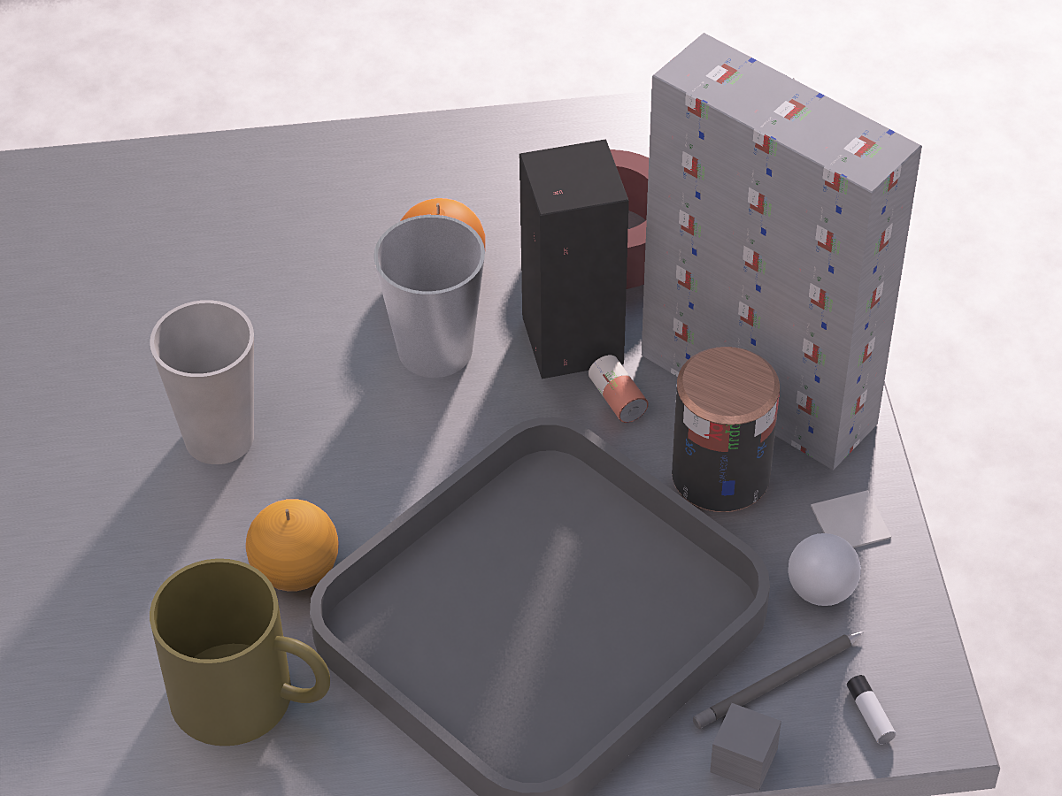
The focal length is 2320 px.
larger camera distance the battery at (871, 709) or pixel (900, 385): pixel (900, 385)
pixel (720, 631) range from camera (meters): 1.7
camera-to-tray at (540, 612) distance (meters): 1.7
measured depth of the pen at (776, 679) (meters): 1.6
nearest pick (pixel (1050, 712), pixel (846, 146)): pixel (846, 146)
